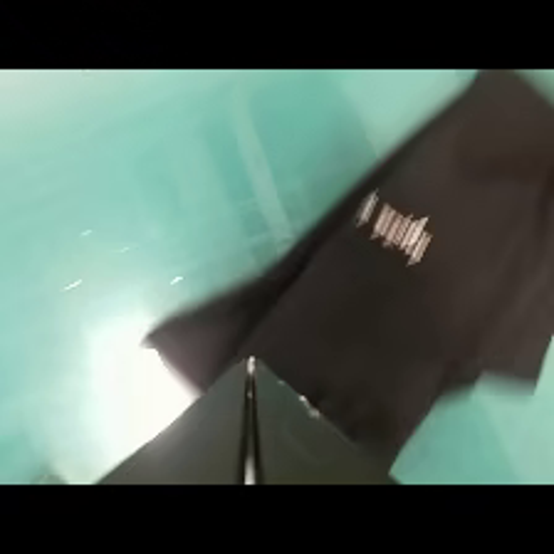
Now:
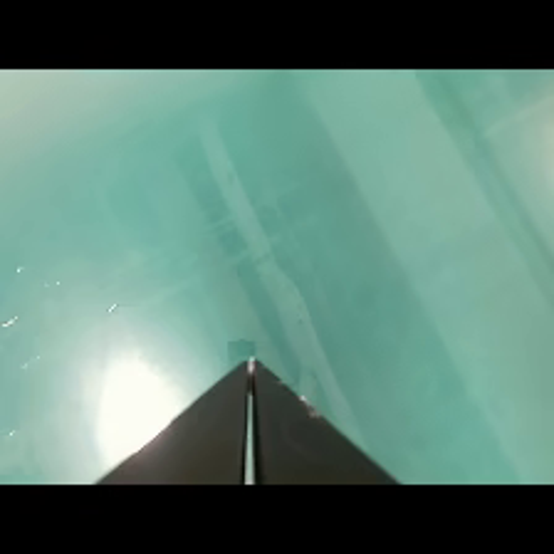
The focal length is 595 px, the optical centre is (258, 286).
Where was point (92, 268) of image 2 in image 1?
[160, 238]
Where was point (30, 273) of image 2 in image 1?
[98, 238]
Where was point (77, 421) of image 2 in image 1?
[135, 389]
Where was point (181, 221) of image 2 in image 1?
[252, 198]
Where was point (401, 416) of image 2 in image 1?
[459, 412]
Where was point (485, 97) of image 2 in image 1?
out of view
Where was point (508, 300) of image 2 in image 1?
out of view
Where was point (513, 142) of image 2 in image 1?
out of view
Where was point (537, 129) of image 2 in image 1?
out of view
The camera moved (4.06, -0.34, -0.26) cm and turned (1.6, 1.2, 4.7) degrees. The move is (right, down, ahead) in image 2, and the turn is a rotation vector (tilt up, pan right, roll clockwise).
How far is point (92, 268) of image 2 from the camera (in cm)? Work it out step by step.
Same point in image 1: (160, 238)
Lens distortion: small
Without the rotation = (160, 238) rotated by (-1.6, -1.2, -4.7) degrees = (144, 263)
Shift in x = 144 - 92 = 52 px
Pixels from centre = 144 - 258 = -114 px
Depth = (focal length * move right - pixels from centre * move ahead) / shift = (595 * 4.06 - (-114) * (-0.26)) / 52 = (2415.7 - 29.64) / 52 = 2386.06 / 52 = 45.9 cm
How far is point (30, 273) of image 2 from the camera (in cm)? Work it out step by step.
Same point in image 1: (98, 238)
Lens distortion: small
Without the rotation = (98, 238) rotated by (-1.6, -1.2, -4.7) degrees = (82, 268)
Shift in x = 82 - 30 = 52 px
Pixels from centre = 82 - 258 = -176 px
Depth = (focal length * move right - pixels from centre * move ahead) / shift = (595 * 4.06 - (-176) * (-0.26)) / 52 = (2415.7 - 45.76) / 52 = 2369.94 / 52 = 45.6 cm
